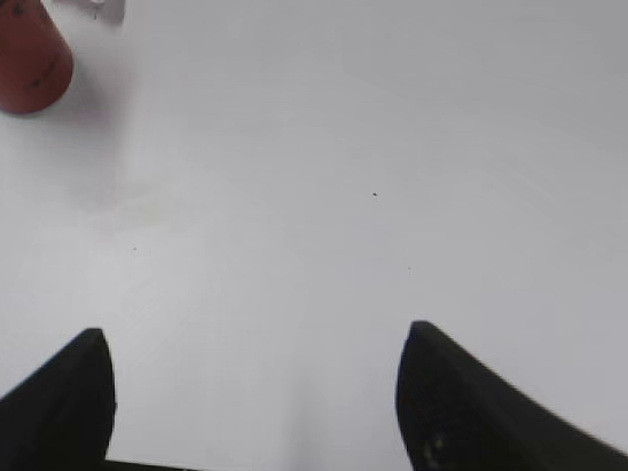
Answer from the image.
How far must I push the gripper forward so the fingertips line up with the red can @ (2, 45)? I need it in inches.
6.9 in.
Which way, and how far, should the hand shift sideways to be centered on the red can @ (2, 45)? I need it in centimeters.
11.2 cm to the left.
